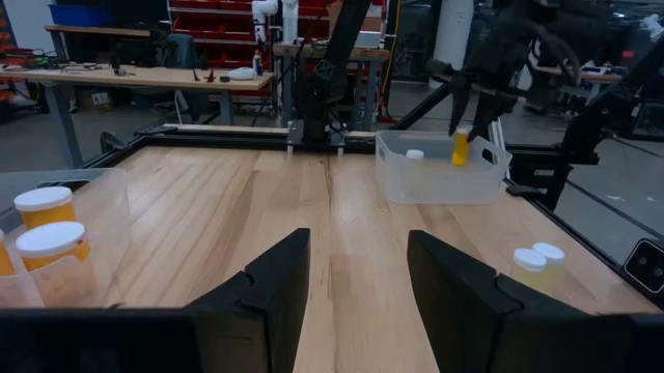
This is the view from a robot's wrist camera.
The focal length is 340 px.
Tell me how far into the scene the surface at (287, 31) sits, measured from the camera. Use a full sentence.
The surface at (287, 31) is at a depth of 190.4 cm.
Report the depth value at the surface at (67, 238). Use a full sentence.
From the viewpoint of this photo, the surface at (67, 238) is 28.0 cm away.
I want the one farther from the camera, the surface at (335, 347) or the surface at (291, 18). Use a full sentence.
Of the pair the surface at (335, 347) and the surface at (291, 18), the one farther out is the surface at (291, 18).
